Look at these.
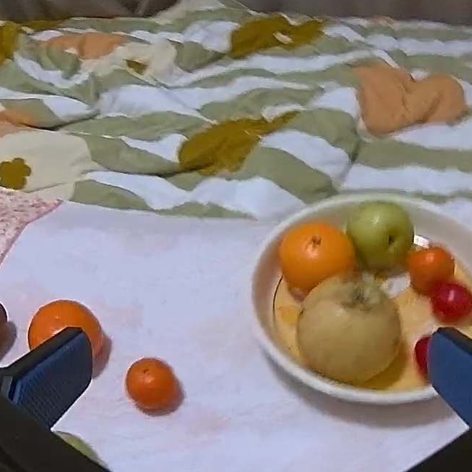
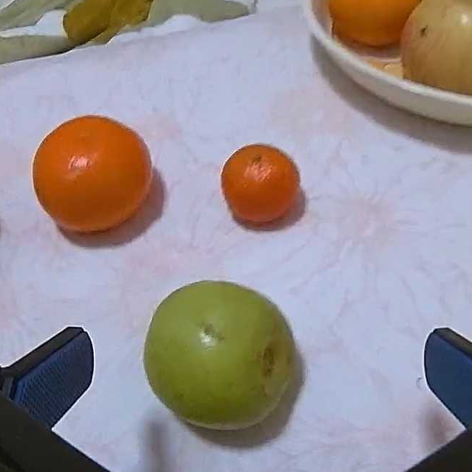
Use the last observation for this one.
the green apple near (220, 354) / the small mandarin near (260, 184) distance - 93 millimetres
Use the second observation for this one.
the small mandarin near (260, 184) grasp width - 35 millimetres
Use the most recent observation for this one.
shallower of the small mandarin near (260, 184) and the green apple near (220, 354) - the green apple
